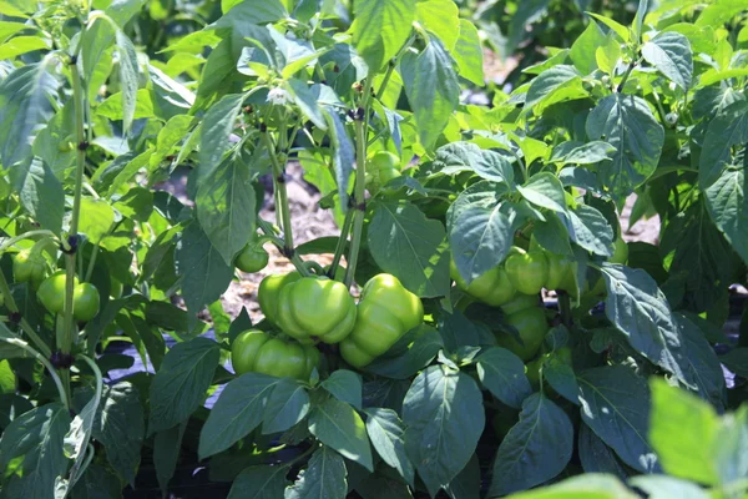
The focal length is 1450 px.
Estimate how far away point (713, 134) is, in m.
1.175
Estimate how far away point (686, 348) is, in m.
1.159
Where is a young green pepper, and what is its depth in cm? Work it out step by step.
Pixel: (380, 319)
Endpoints: (350, 364), (403, 287)
Span in the image = √((403 − 350)² + (364 − 287)²) = 93 px
Actual span ≈ 7.4 cm
Distance from the camera = focal length × actual span ÷ span in the image = 1450 × 7.4 ÷ 93 = 115.4 cm
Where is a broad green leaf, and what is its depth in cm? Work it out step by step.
Pixel: (645, 317)
Endpoints: (608, 263), (687, 383)
Span in the image = √((687 − 608)² + (383 − 263)²) = 144 px
Actual span ≈ 11.3 cm
Distance from the camera = focal length × actual span ÷ span in the image = 1450 × 11.3 ÷ 144 = 113.8 cm
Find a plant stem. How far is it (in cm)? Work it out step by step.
Pixel: (359, 185)
Endpoints: (349, 285), (369, 77)
Span in the image = √((369 − 349)² + (285 − 77)²) = 209 px
Actual span ≈ 16.5 cm
Distance from the camera = focal length × actual span ÷ span in the image = 1450 × 16.5 ÷ 209 = 114.5 cm
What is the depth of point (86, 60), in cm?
106.1
